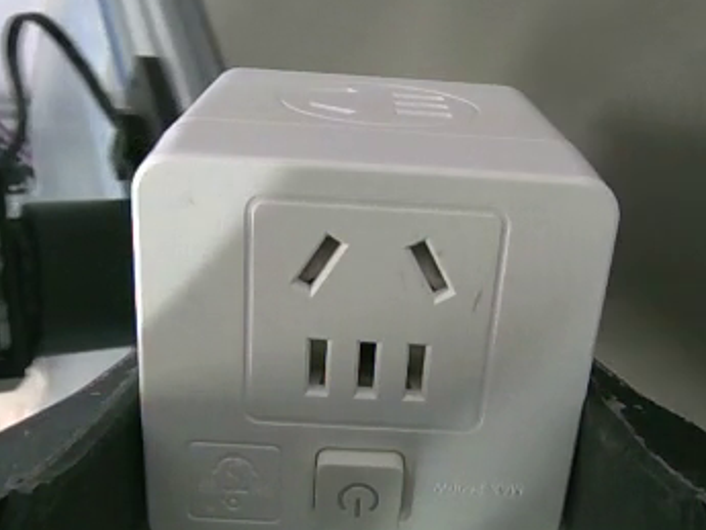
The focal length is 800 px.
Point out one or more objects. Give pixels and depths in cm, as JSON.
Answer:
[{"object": "socket", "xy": [375, 324], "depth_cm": 10.0}]

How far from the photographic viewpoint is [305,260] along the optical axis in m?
0.098

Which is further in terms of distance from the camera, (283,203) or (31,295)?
(31,295)

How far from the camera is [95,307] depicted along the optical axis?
310mm

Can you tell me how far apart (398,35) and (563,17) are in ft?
0.199

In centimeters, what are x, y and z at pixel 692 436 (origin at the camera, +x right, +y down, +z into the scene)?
(4.0, 2.0, 9.3)

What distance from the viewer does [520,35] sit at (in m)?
0.168

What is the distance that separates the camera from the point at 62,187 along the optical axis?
58.7cm

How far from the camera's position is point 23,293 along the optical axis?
297 millimetres

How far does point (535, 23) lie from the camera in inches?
6.46

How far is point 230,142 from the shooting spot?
0.099m

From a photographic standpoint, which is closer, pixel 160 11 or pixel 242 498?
pixel 242 498

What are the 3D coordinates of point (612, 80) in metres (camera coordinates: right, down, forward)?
(0.049, -0.035, 0.148)

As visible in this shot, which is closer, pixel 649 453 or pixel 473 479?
pixel 649 453

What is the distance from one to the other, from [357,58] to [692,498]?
0.175 meters

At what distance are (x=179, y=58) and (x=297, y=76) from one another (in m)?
0.234

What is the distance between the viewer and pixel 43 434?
9.5 centimetres
